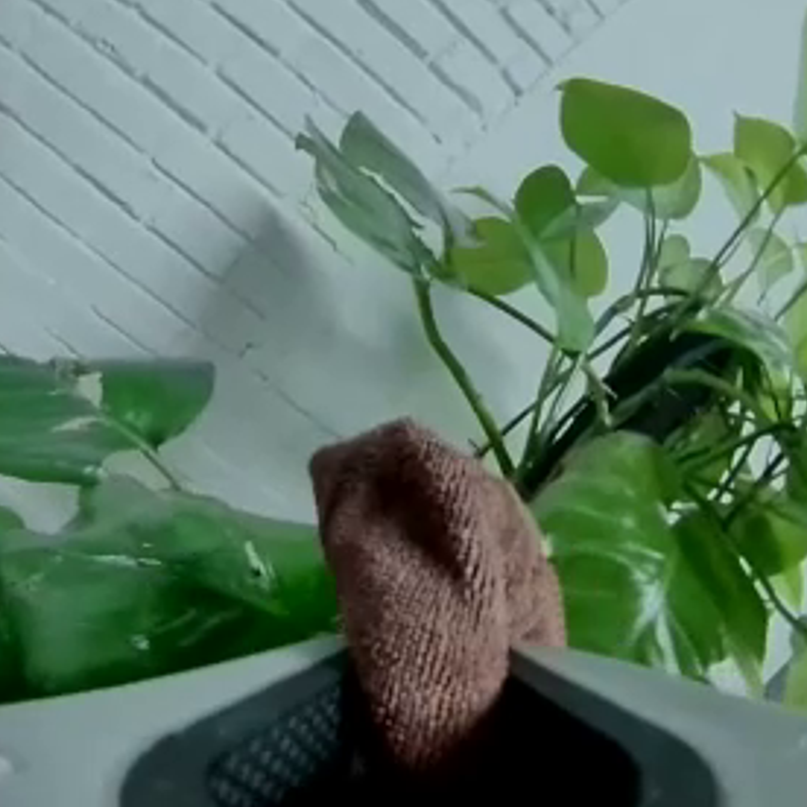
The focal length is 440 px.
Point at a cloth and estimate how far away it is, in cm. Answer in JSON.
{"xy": [434, 577], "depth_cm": 8.6}
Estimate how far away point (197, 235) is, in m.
0.480
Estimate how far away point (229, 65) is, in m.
0.418
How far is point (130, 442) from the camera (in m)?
0.282
